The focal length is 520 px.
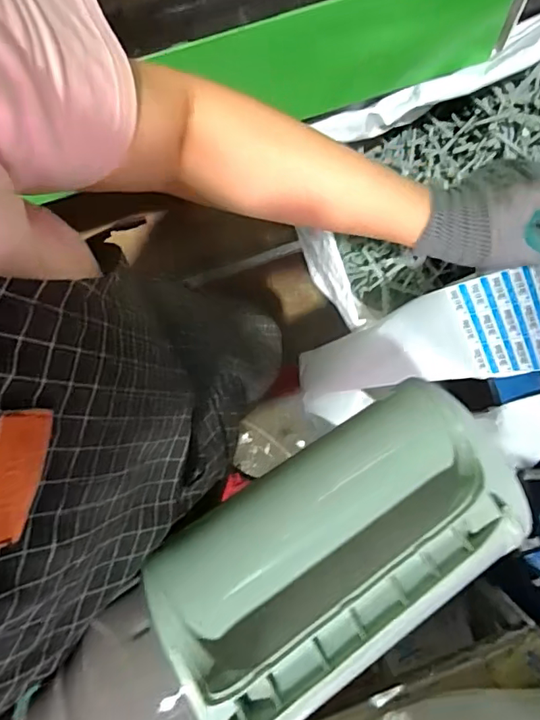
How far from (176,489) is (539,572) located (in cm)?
124.1

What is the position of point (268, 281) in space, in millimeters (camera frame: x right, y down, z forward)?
(10, -249, 1485)

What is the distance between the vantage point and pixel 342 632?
0.333m

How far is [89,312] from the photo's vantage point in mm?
242

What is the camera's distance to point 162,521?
37.2 centimetres

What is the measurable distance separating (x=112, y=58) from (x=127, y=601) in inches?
13.48

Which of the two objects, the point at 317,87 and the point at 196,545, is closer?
the point at 196,545

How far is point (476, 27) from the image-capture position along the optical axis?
0.644m

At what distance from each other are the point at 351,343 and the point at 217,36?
0.452m

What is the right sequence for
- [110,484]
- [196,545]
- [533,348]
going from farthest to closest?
1. [533,348]
2. [196,545]
3. [110,484]

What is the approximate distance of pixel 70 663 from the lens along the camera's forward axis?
40.7cm

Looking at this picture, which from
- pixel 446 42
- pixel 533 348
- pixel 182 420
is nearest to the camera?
pixel 182 420

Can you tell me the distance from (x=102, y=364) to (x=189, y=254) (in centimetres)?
117.4

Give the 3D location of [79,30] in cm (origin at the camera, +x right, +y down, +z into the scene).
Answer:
(-8.9, -16.1, 23.9)

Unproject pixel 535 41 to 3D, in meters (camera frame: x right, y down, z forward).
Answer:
(0.398, -0.479, 0.669)

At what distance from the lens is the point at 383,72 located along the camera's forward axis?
2.169 feet

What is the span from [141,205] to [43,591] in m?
1.162

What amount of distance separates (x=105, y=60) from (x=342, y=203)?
0.187 m

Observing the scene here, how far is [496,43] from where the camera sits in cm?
70.3

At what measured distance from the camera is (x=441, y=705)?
2.720 feet

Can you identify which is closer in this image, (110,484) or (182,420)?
(110,484)

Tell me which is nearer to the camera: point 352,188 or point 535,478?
point 352,188

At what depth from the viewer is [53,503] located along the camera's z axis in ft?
0.839
